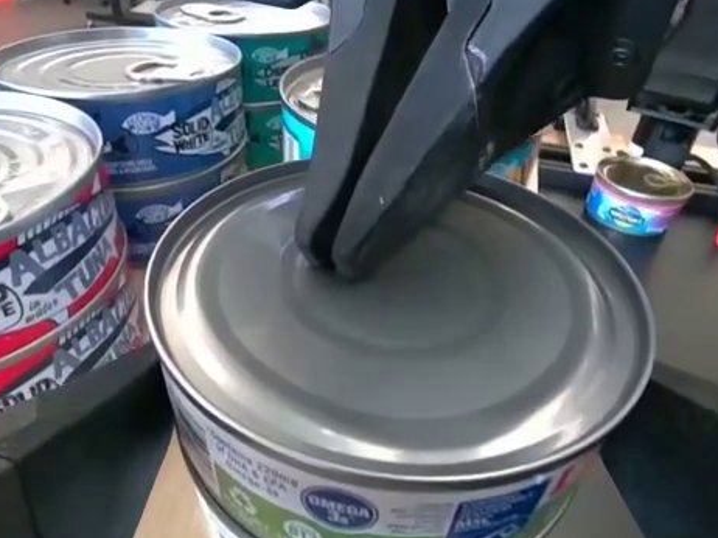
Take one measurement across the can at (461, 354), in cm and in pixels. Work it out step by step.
Actual span ≈ 7.7 cm
Opposite edges: (158, 351), (652, 356)
Span in the image = sqrt((652 - 158)^2 + (356 - 351)^2) = 494 px
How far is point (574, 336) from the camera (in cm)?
8.4
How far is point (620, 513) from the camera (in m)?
0.240
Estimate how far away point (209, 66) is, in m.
0.289
